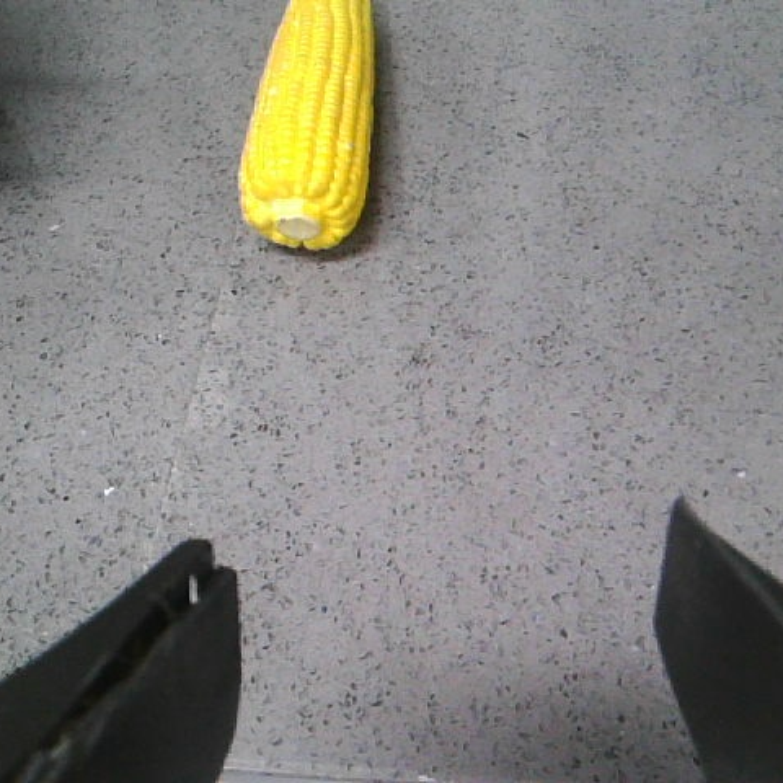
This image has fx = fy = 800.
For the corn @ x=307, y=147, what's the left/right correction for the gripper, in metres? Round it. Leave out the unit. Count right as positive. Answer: -0.05
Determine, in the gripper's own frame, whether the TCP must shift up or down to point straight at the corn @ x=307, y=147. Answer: up
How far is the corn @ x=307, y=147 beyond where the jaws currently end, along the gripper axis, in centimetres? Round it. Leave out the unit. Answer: 22
